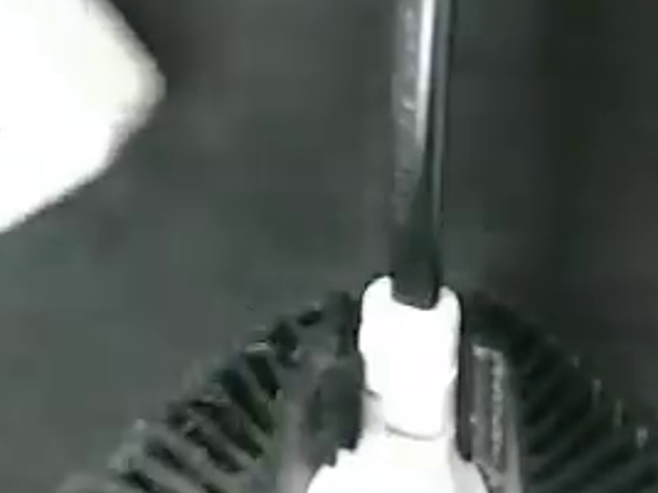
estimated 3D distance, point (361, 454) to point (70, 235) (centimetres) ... 5.0
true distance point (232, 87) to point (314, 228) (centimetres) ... 2.1
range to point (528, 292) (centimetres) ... 14.4
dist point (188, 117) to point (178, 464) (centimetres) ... 4.9
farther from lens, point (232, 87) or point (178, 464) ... point (232, 87)
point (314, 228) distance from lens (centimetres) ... 14.3
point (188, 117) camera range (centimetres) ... 13.8
